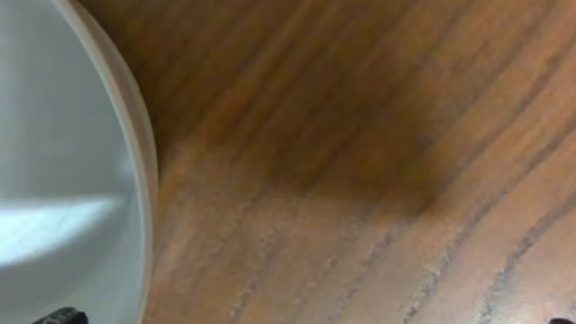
The camera depth at the spot at x=531, y=272 is 12.4cm.
Measured from the camera, the spot at x=496, y=214 is 12.3cm away.
The photo places the spot at x=299, y=76 at a depth of 12.4cm.
Measured in 3D, the distance from the spot at x=138, y=108 to the spot at x=531, y=272 is 10.3cm.
